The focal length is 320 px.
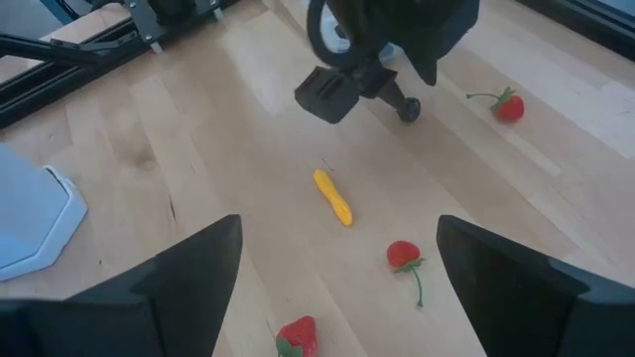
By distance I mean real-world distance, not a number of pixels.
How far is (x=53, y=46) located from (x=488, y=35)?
572 millimetres

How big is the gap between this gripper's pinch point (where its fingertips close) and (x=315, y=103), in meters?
0.16

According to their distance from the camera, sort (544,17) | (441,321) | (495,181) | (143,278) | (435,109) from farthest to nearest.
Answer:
(544,17), (435,109), (495,181), (441,321), (143,278)

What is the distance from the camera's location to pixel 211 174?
36.0 cm

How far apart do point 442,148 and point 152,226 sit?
1.031ft

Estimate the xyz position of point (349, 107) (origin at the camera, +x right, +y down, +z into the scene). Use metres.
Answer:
(0.025, -0.054, 0.249)

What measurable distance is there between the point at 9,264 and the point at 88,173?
12.4cm

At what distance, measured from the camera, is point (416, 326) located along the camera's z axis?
0.823ft

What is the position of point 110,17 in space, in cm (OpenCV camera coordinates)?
(-36.2, -27.9, 55.4)

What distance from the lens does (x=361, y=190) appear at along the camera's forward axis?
0.32 metres

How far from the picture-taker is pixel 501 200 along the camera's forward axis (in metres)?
0.28

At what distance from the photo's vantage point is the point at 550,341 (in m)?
0.06

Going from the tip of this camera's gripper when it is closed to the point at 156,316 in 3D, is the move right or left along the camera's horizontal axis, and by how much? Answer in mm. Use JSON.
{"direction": "left", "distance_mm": 39}

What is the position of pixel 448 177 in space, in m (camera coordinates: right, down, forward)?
(0.125, 0.000, 0.305)

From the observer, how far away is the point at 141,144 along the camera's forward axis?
403 millimetres

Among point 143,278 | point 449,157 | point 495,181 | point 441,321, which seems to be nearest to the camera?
point 143,278

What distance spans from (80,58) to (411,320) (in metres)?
0.55

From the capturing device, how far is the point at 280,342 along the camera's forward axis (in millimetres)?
235

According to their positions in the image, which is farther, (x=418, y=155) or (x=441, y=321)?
(x=418, y=155)

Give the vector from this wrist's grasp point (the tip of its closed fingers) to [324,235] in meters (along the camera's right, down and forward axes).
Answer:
(-0.004, 0.036, 0.192)

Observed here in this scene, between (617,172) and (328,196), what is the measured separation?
255mm

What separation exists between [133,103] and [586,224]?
532 millimetres

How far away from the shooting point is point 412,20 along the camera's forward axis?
0.22 metres

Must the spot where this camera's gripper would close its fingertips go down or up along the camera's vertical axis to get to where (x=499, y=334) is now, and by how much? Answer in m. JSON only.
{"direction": "down", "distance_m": 0.020}

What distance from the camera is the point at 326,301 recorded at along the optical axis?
0.27 m

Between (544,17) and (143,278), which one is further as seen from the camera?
(544,17)

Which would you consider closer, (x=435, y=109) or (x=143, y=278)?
(x=143, y=278)
